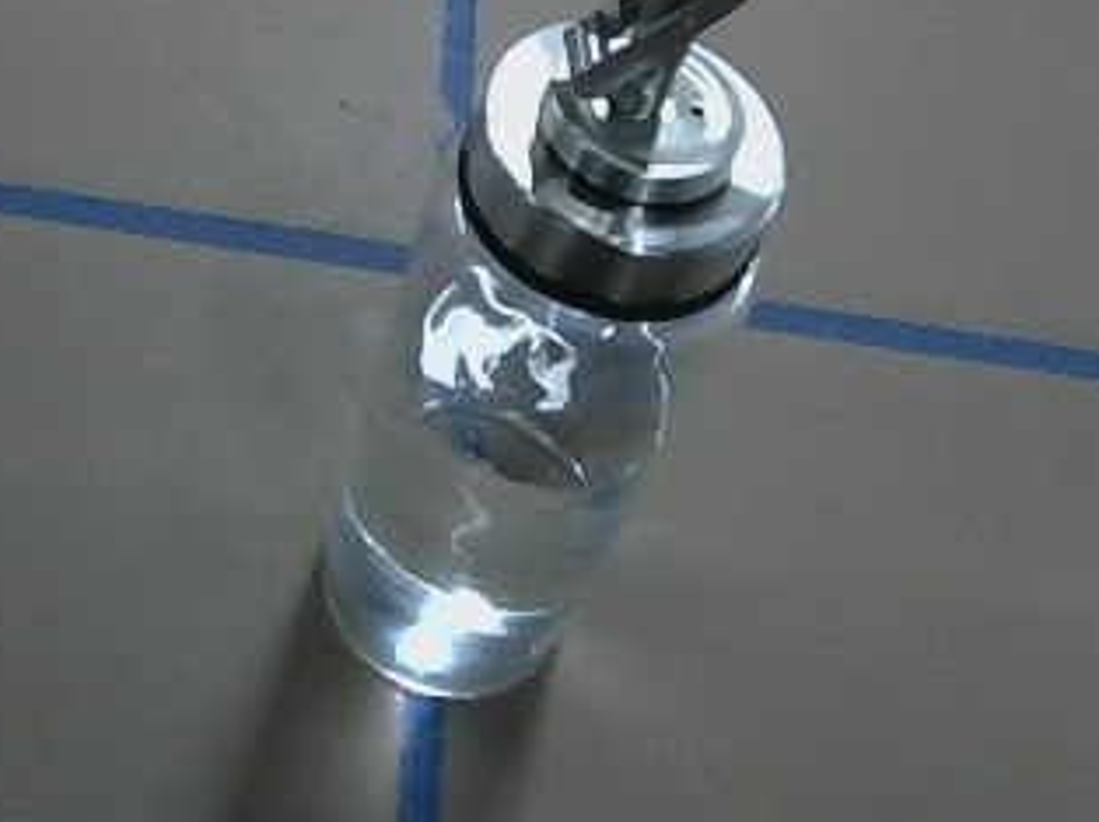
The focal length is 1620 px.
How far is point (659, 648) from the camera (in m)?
0.387
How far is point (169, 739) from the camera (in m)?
0.349
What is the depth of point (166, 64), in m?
0.466
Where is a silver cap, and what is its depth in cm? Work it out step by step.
Location: (617, 159)
Edge pixels: (557, 25), (755, 247)
Size in the image = √((755 - 557)² + (247 - 25)²) = 297 px
True size ≈ 4.8 cm
Depth = focal length × true size / size in the image = 1620 × 4.8 / 297 = 26.2 cm
